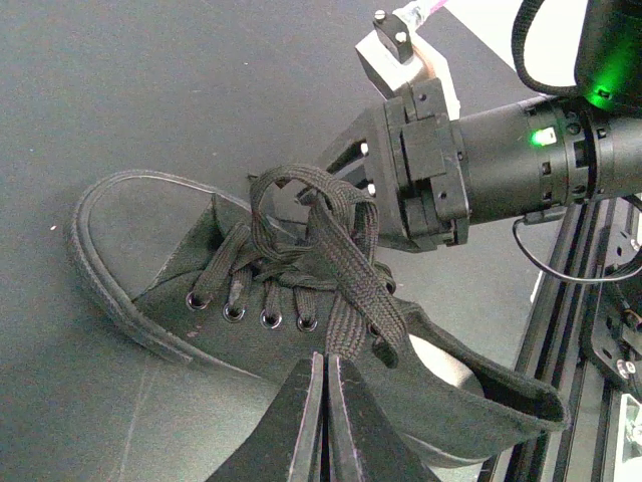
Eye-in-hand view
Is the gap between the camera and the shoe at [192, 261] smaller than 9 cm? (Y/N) N.
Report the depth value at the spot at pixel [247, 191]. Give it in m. Approx. 0.257 m.
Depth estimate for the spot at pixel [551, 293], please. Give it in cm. Approx. 34.5 cm.
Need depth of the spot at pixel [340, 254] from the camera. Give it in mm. Approx. 133 mm.
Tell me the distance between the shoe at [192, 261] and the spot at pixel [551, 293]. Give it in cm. Approx. 31.4 cm.
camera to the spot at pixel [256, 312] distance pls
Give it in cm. Approx. 17.5 cm.
